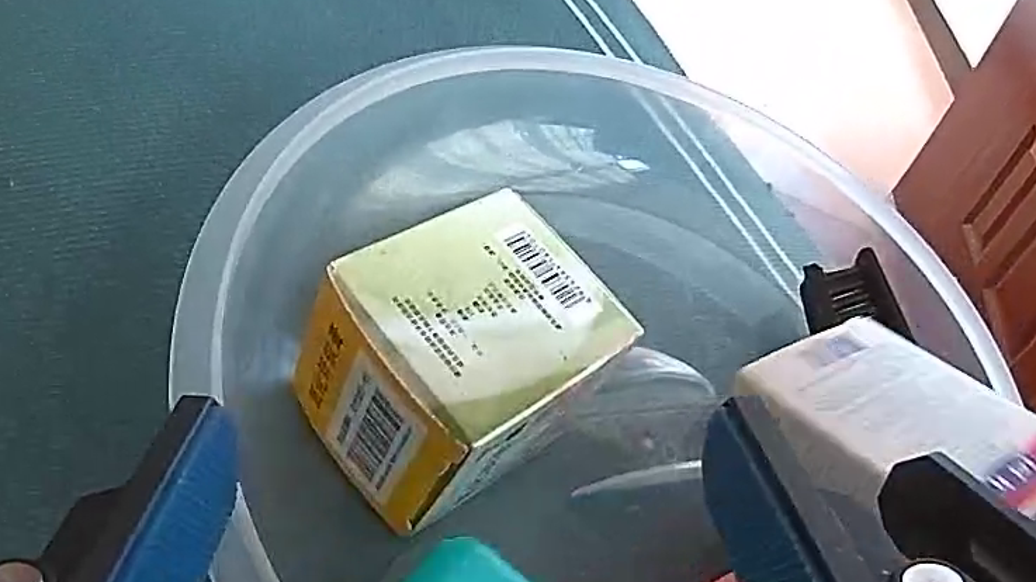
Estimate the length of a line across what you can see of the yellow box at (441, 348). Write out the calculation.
Actual span ≈ 6.4 cm
Opposite edges: (327, 448), (563, 244)
Span in pixels = √((563 − 327)² + (448 − 244)²) = 312 px
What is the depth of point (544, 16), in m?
0.345
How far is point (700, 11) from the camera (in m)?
2.219
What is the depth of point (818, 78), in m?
2.157
